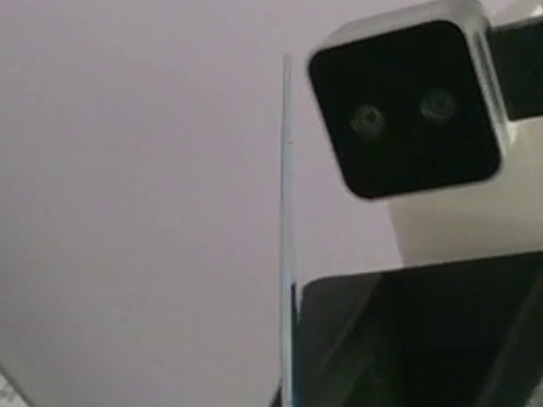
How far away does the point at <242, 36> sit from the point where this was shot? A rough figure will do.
704 mm.
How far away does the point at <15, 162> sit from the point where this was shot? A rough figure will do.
770 mm.
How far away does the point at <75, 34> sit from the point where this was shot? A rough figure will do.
743 mm.
